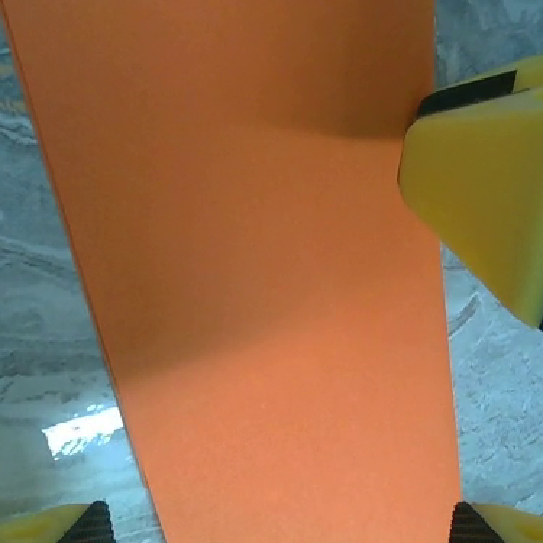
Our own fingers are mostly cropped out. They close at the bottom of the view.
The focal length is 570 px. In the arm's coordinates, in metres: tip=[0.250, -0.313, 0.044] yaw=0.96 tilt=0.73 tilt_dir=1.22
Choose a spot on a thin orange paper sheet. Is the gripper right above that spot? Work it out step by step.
Thin orange paper sheet: at (223, 116)
Going straight down, the gripper lands at: (179, 460)
Offset right in the picture ~ 0.012 m
Offset up in the picture ~ 0.067 m
Picture right, in the arm's axes = (cos(yaw), sin(yaw)) = (cos(0.96), sin(0.96)) = (0.574, 0.819)
Picture up, in the arm's axes = (-sin(yaw), cos(yaw)) = (-0.819, 0.574)
Move = offset right * picture right + offset up * picture up = 0.012 * (0.574, 0.819) + 0.067 * (-0.819, 0.574) = (-0.048, 0.048) m
New position = tip + move = (0.250, -0.313) + (-0.048, 0.048) = (0.202, -0.265) m
Distance to move = sqrt((-0.048)**2 + 0.048**2) = 0.068 m
Lined up (within 0.02 m)? 0.068 >= 0.02, so no
